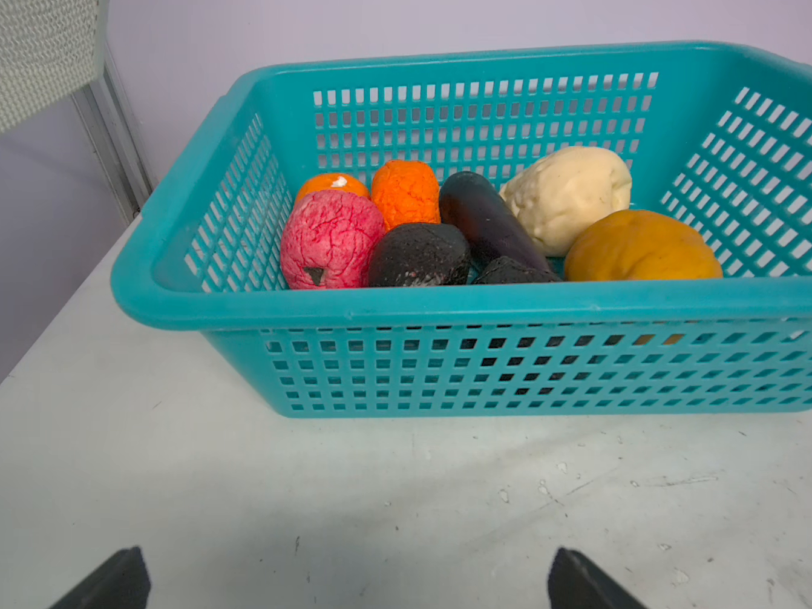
Cropping away the half of the image with the part of the teal basket at (x=771, y=153), which half would be kept, left or right?
(A) right (B) left
(B)
In the camera's view, which way, right or left, should the eggplant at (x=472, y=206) be pushed to move it away from the gripper?
(A) right (B) left
(A)
